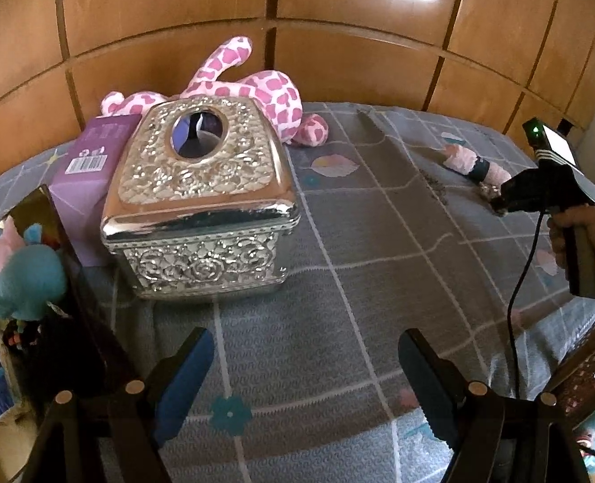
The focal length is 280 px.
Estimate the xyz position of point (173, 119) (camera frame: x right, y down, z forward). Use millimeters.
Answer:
(-98, -97, 186)

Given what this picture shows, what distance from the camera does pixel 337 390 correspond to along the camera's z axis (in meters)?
0.171

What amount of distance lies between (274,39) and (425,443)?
0.583m

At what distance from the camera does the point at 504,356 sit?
0.621 feet

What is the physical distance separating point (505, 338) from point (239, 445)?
0.842 ft

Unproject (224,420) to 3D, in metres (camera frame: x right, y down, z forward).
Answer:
(-0.049, 0.117, 0.149)

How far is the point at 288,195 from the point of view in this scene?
0.502 ft

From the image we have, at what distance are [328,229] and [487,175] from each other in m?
0.297

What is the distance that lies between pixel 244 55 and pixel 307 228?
232mm

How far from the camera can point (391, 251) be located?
0.261 m

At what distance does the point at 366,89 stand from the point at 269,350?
1.776 feet

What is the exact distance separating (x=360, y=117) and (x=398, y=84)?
0.573 feet

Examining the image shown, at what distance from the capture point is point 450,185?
1.159 feet

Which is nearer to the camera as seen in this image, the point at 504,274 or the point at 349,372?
the point at 349,372

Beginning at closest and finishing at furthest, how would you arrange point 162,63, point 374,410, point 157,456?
point 157,456, point 374,410, point 162,63

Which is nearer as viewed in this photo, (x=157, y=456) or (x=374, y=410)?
(x=157, y=456)

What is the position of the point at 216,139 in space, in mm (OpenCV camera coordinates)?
(-57, -72, 179)

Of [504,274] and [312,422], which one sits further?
[504,274]

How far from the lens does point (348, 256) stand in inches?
9.87

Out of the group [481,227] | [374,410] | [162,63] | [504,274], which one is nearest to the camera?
[374,410]

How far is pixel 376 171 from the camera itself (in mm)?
345

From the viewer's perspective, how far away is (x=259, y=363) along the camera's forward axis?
179mm

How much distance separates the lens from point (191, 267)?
0.521 ft
